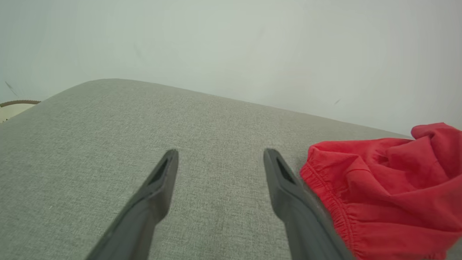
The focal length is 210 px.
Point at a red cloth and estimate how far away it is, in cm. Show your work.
Location: (389, 183)
Edge pixels: (375, 139), (440, 259)
Span in pixels = √((440 − 375)² + (259 − 139)²) = 136 px
True span ≈ 13.3 cm
Distance from the camera = focal length × true span / span in pixels = 210 × 13.3 / 136 = 20.5 cm
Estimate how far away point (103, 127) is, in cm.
27.7
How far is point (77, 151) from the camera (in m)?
0.23
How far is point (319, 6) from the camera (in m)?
0.49
